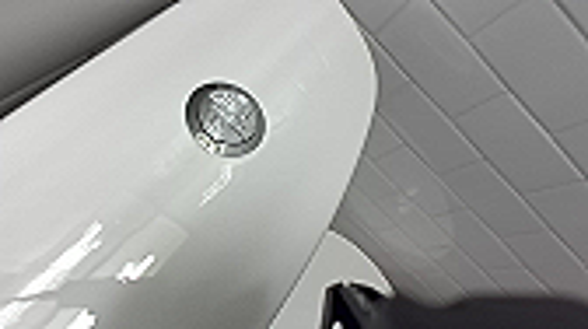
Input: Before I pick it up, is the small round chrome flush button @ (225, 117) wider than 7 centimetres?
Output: No.
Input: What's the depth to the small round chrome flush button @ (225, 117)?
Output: Approx. 21.9 centimetres.
